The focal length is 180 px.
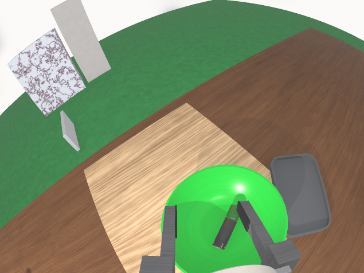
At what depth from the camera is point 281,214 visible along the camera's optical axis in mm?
188

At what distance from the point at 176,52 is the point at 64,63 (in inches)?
53.95

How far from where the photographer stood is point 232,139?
1.074ft

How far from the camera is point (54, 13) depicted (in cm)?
125.4

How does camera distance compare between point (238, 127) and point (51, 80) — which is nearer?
point (238, 127)

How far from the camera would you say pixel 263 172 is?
27.3 cm

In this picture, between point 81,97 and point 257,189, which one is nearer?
point 257,189

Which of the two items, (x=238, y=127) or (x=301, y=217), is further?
(x=238, y=127)

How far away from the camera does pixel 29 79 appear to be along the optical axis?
1423 mm

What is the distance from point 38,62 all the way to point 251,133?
2206 mm

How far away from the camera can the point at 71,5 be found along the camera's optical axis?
4.335 ft

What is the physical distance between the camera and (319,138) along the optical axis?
0.930 feet

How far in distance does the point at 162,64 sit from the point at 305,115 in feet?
5.846

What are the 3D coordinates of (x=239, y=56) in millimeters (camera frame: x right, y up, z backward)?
(621, 866, -1714)

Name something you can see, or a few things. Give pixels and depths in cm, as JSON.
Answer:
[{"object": "bowl", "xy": [210, 212], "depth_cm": 24.8}, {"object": "battery", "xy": [226, 228], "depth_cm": 21.1}, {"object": "tray", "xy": [301, 193], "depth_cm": 23.0}]

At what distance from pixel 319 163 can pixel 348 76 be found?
41.6 centimetres

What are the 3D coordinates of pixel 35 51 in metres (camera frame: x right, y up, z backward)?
(-1.605, 0.934, -1.303)

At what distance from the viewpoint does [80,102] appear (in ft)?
5.802
